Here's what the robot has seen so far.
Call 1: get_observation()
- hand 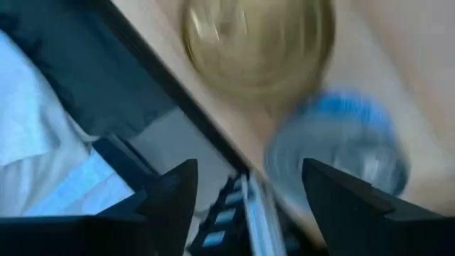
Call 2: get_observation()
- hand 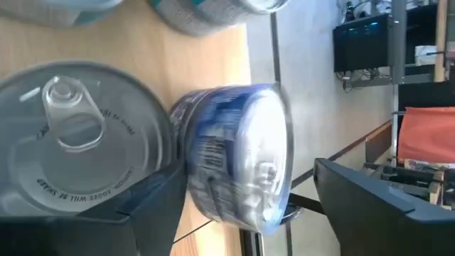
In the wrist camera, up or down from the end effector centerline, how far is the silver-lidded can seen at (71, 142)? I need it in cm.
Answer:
up by 1.4
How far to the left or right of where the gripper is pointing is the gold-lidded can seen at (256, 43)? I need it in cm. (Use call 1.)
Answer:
right by 0.3
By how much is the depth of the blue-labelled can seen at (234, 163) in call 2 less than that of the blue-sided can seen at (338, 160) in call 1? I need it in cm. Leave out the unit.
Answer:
2.9
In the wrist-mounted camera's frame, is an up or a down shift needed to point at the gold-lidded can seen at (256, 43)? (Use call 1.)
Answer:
up
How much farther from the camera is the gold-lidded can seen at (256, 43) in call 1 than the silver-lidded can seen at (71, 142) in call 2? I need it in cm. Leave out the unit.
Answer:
2.6
